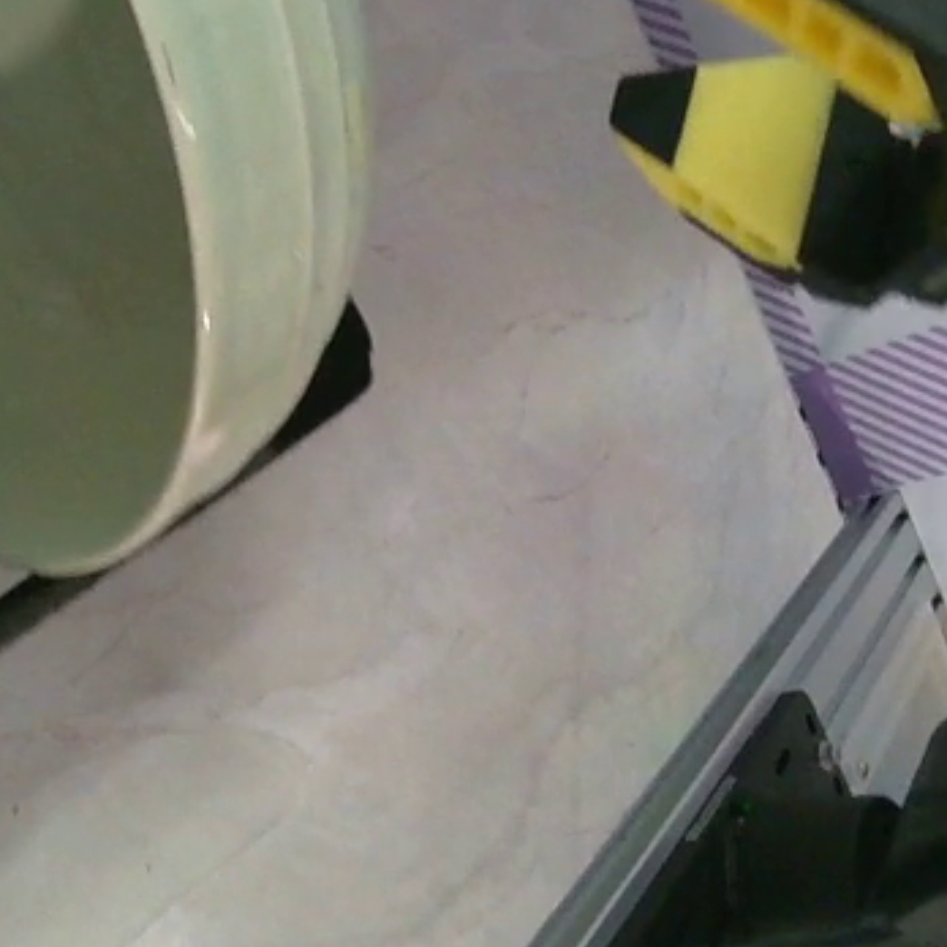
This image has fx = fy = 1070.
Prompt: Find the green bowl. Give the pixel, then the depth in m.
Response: column 6, row 210, 0.224 metres

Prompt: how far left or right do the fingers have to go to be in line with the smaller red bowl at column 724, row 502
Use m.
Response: not found

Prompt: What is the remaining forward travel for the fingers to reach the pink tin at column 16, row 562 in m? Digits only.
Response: not in view

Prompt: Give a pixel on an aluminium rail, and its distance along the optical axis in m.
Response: column 646, row 844, 0.405 metres

